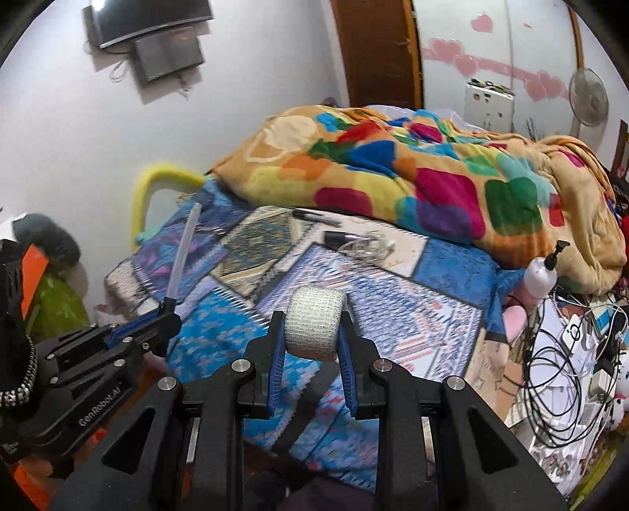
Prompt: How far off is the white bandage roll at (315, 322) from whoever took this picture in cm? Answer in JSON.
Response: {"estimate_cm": 10.6}

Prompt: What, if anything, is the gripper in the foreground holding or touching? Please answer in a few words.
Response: A pale, textured roll

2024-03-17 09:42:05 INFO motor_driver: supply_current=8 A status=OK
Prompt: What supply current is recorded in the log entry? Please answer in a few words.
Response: 8 A

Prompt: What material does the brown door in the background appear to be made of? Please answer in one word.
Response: Wood

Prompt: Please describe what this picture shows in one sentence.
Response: A black gripper is positioned over a bed with a patchwork cover, a colourful rumpled blanket and a tangle of cables, in a cluttered room with a screen mounted on the wall.

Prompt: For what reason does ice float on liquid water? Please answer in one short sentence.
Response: Ice floats because it is less dense than liquid water.

